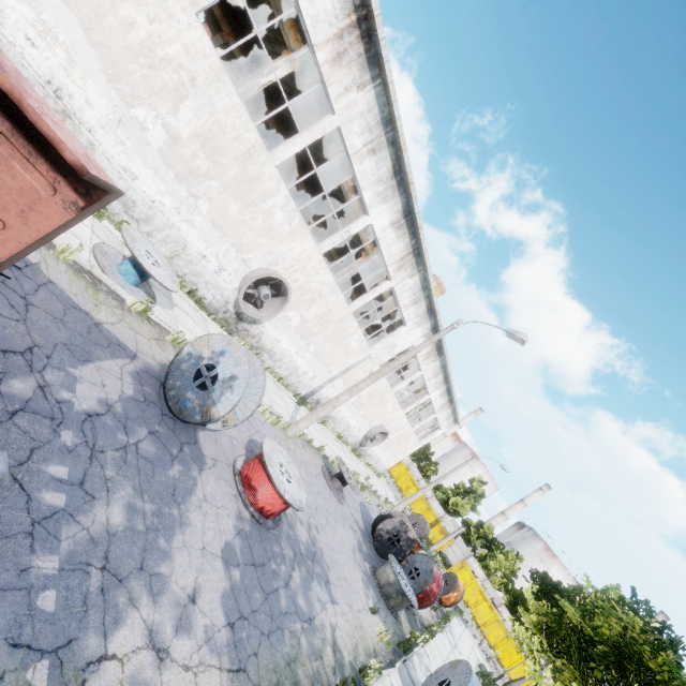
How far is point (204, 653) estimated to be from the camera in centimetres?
479

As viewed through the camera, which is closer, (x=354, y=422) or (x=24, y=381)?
(x=24, y=381)

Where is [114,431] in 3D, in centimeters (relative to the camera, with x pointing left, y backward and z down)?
(380, -570, 147)

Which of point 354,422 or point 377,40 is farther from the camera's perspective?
point 354,422

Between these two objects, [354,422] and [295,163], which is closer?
[354,422]

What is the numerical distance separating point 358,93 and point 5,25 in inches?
350

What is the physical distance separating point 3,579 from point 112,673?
1.52 m

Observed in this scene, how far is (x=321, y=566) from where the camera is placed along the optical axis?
996cm

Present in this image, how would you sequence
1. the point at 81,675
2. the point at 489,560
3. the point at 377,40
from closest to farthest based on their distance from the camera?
the point at 81,675 → the point at 377,40 → the point at 489,560

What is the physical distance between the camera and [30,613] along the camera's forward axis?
3318 millimetres

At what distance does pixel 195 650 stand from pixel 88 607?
1755mm

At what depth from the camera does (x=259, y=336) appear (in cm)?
1639

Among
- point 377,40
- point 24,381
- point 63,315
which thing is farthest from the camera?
point 377,40

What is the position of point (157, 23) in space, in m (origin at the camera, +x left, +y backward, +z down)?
(4.57, -8.44, -7.87)

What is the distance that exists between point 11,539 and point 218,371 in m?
4.36

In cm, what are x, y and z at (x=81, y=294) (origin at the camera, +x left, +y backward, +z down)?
(543, -713, -101)

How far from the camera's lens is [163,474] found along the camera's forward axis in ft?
20.3

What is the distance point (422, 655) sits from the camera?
1380 cm

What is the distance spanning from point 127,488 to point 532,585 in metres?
19.7

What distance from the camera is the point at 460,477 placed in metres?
79.1

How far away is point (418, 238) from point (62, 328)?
14286mm

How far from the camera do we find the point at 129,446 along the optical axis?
581cm

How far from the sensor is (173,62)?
901 centimetres
